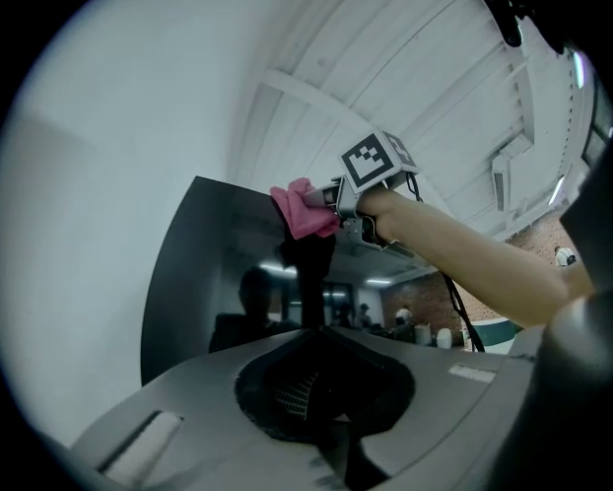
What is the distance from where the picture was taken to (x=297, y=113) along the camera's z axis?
38.95 inches

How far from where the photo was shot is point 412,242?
16.4 cm

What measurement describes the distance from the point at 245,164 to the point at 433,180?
2269 mm

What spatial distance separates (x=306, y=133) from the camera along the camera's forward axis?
1.145 m

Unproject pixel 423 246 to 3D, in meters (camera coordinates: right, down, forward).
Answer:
(0.143, 0.001, 0.154)

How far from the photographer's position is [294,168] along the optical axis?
147.0 cm

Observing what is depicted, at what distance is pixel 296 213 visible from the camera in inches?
10.11

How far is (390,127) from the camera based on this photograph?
3.362 ft

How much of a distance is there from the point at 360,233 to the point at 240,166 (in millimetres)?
1635

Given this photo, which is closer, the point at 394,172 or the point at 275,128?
the point at 394,172

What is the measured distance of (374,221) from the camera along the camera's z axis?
0.661 ft

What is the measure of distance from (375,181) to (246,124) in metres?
1.434

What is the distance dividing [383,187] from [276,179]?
162.2 cm

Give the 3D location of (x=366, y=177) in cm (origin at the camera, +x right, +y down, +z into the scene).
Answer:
(7.3, -8.4, 16.7)

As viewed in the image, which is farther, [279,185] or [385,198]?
[279,185]

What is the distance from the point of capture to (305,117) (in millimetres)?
1022

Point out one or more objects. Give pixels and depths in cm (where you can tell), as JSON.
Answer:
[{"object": "cloth", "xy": [305, 211], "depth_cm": 27.1}, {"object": "TV", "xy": [201, 280]}]

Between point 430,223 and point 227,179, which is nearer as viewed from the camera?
point 430,223
